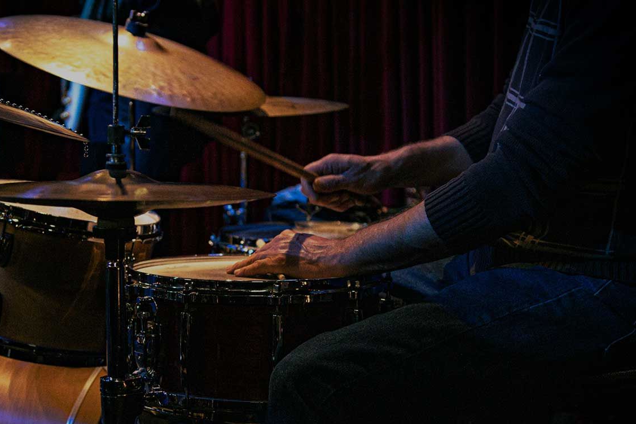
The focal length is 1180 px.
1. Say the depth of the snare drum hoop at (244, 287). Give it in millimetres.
Depth: 1682 mm.
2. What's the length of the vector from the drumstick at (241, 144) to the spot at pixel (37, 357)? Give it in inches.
It's about 18.9 in.
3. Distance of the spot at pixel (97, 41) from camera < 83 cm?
Nope
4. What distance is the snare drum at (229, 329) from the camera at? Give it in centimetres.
Close to 170.1 cm.
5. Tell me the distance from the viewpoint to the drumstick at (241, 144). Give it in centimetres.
Approximately 183.7 cm.
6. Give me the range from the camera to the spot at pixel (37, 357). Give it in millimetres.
Roughly 1922 mm from the viewpoint.
